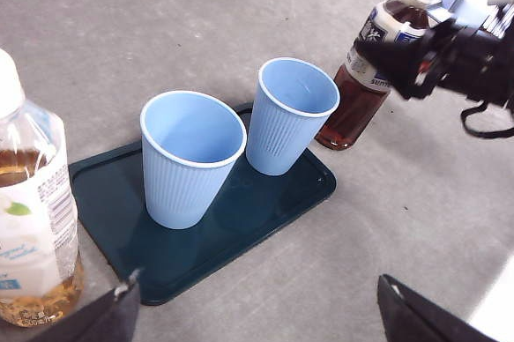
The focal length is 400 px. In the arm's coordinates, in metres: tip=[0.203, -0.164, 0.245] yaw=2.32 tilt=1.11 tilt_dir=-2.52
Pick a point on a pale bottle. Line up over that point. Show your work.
Pale bottle: pixel (19, 210)
Spot straight below the gripper: below the picture
Offset right in the picture ≈ -0.103 m
Offset up in the picture ≈ 0.061 m
Picture right, in the arm's axes = (cos(yaw), sin(yaw)) = (cos(2.32), sin(2.32)) = (-0.681, 0.732)
Picture up, in the arm's axes = (-sin(yaw), cos(yaw)) = (-0.732, -0.681)
Move = offset right × picture right + offset up × picture up = -0.103 × (-0.681, 0.732) + 0.061 × (-0.732, -0.681) = (0.025, -0.117) m
New position = tip + move = (0.203, -0.164) + (0.025, -0.117) = (0.228, -0.281) m
Length of the move = √(0.025² + (-0.117)²) = 0.120 m
Lined up before the move (within 0.02 m)? 0.120 ≥ 0.02, so no
